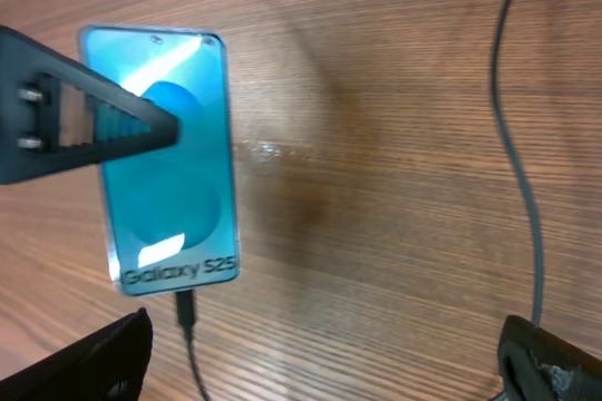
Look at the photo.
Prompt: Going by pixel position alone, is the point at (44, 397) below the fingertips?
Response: Yes.

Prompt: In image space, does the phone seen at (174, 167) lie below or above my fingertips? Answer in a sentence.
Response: In the shot, the phone seen at (174, 167) is above the fingertips.

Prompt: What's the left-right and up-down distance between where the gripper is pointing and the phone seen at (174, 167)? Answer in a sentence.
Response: Move 8.3 cm to the left and 0.5 cm up to align with the phone seen at (174, 167).

